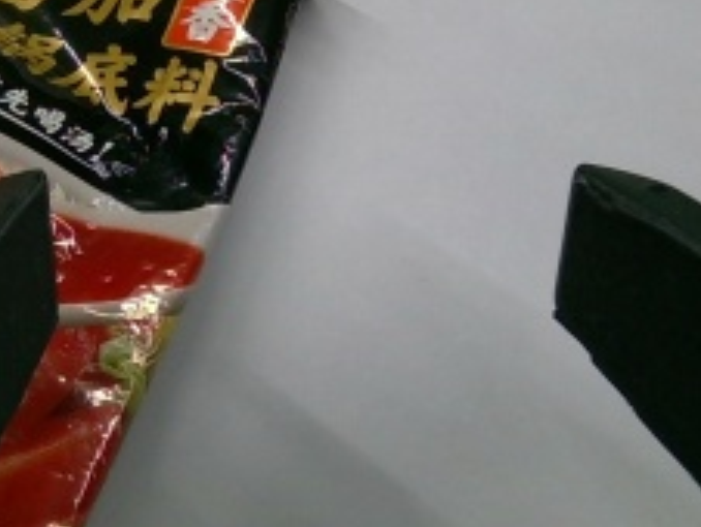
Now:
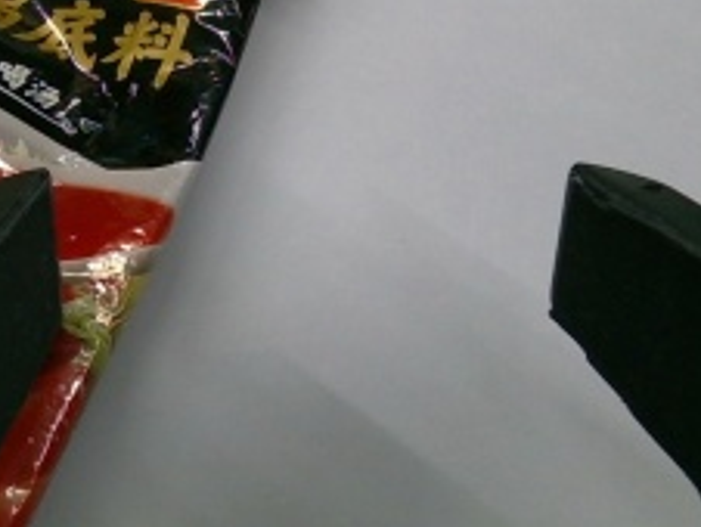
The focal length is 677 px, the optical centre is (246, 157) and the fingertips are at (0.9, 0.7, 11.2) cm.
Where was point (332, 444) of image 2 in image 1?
[357, 481]
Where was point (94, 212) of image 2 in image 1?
[128, 254]
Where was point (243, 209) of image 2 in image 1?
[269, 249]
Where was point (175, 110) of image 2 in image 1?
[204, 153]
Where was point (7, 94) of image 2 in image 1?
[45, 139]
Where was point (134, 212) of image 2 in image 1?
[166, 254]
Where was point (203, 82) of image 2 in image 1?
[230, 126]
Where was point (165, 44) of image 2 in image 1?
[194, 90]
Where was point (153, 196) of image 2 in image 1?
[184, 239]
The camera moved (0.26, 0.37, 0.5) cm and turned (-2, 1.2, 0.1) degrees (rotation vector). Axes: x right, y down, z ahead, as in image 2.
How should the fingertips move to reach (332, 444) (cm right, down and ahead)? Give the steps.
Same point in image 1: (357, 481)
Lens distortion: small
Corrected for the turn = (357, 481) rotated by (2, -1.2, -0.1) degrees = (341, 451)
Shift in x = 341 − 332 = 9 px, too small to triangulate
Estimated depth ≈ 12.4 cm
Right of the camera = (x − centre x) × depth ÷ focal length = (332 − 246) × 12.4 ÷ 677 = 1.6 cm
Down from the camera = (y − centre y) × depth ÷ focal length = (444 − 157) × 12.4 ÷ 677 = 5.3 cm
From the fingertips = (right, down, depth) − fingertips = (1.6, 5.3, 12.4) − (0.9, 0.7, 11.2) = (0.7, 4.6, 1.2) cm
Between the fingers? no
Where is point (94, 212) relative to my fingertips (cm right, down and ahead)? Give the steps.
Same point in image 1: (128, 254)
Lens distortion: small
Corrected for the turn = (128, 254) rotated by (2, -1.2, -0.1) degrees = (114, 231)
Shift in x = 114 − 94 = 20 px
Pixels from centre = 114 − 246 = -132 px
Depth = (focal length × move right − pixels from centre × move ahead) ÷ shift = (677 × 0.26 − (-132) × 0.5) ÷ 20 = (176.02 − (-66)) ÷ 20 = 242.02 ÷ 20 = 12.1 cm
Right of the camera = (x − centre x) × depth ÷ focal length = (94 − 246) × 12.1 ÷ 677 = -2.7 cm
Down from the camera = (y − centre y) × depth ÷ focal length = (212 − 157) × 12.1 ÷ 677 = 1.0 cm
From the fingertips = (right, down, depth) − fingertips = (-2.7, 1.0, 12.1) − (0.9, 0.7, 11.2) = (-3.6, 0.3, 0.9) cm
Between the fingers? maybe
